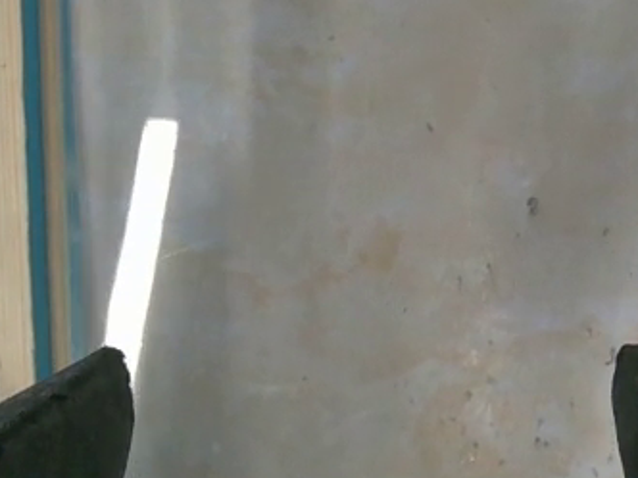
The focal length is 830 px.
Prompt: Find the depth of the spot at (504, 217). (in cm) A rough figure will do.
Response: Estimated at 28 centimetres.

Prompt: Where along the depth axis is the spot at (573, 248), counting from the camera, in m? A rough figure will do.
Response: It's roughly 0.27 metres from the lens.

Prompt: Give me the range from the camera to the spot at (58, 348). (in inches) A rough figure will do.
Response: It's 14 inches away.

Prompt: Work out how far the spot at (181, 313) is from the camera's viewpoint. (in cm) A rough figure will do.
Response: 34 centimetres, roughly.

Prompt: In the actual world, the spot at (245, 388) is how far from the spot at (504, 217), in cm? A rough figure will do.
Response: Roughly 12 centimetres in a straight line.

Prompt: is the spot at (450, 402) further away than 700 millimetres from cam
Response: no

